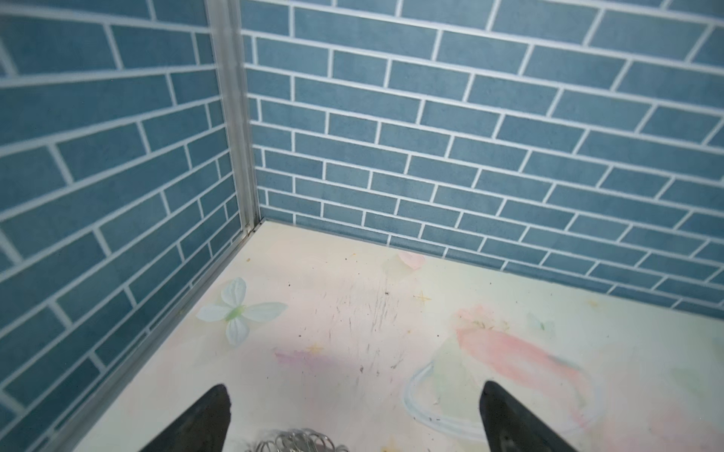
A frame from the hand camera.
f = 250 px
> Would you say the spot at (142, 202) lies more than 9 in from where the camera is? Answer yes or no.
Yes.
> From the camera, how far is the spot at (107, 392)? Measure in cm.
About 28.1 cm.
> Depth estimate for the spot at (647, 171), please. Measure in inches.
About 15.5 in.
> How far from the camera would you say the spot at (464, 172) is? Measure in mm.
About 449 mm.
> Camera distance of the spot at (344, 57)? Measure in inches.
About 15.3 in.
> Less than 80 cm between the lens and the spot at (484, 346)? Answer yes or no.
Yes.
